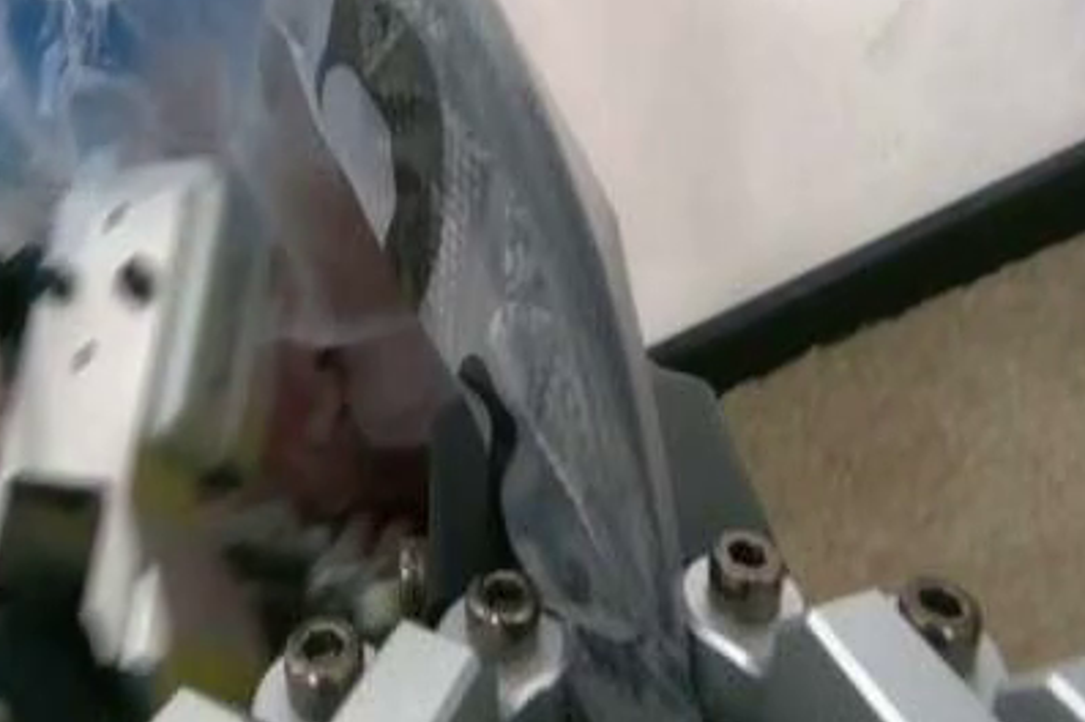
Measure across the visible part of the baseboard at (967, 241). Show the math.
True span ≈ 4.7 cm
Edges: (949, 206), (984, 274)
Span in pixels = √((984 - 949)² + (274 - 206)²) = 76 px
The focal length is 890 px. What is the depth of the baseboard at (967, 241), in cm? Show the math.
Distance from the camera = focal length · true span / span in pixels = 890 · 4.7 / 76 = 55.0 cm
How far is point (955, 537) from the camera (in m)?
0.479
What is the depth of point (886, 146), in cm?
48.4
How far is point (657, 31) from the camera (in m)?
0.433
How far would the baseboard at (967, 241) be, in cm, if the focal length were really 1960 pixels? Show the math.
Distance from the camera = focal length · true span / span in pixels = 1960 · 4.7 / 76 = 121.2 cm
